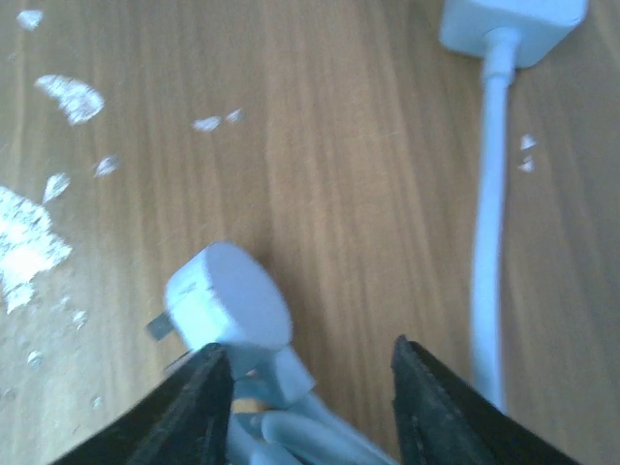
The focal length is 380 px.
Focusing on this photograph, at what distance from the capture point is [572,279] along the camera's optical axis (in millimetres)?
136

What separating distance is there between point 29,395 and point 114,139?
90 mm

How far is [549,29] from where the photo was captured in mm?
131

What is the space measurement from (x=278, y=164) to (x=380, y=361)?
0.078 meters

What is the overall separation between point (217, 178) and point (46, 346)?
0.079 metres

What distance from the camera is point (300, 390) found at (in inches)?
4.13

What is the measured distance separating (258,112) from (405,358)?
10.4 cm

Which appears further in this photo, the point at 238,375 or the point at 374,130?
the point at 374,130

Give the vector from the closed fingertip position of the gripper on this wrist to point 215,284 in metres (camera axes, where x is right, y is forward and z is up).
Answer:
(-0.025, 0.001, 0.020)

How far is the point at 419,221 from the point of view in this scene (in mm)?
138

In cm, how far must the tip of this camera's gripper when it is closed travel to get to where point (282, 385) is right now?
1.4

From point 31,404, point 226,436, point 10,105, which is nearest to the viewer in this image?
point 226,436

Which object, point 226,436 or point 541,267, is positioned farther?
point 541,267

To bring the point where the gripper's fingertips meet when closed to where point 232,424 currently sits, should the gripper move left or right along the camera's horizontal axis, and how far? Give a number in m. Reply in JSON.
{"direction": "left", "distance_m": 0.020}

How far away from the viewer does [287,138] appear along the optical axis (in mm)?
143

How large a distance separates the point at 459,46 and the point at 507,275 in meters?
0.092

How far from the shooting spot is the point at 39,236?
13.0 centimetres

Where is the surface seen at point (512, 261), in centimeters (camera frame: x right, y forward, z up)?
(7.3, 13.7, -1.0)

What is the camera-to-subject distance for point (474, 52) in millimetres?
150

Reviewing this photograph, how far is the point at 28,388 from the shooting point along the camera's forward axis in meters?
0.119

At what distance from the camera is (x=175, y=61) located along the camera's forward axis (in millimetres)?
147

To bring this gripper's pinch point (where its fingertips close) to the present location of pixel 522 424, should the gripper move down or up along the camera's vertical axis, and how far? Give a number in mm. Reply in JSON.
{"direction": "down", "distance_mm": 30}

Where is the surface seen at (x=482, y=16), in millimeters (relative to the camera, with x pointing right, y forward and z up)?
(61, 134, 77)

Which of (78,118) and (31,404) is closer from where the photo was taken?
(31,404)

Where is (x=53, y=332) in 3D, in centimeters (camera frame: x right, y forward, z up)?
(-8.5, 12.3, -3.3)

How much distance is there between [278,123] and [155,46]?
2.32 inches

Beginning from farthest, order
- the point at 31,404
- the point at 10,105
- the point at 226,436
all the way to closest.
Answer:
1. the point at 10,105
2. the point at 31,404
3. the point at 226,436
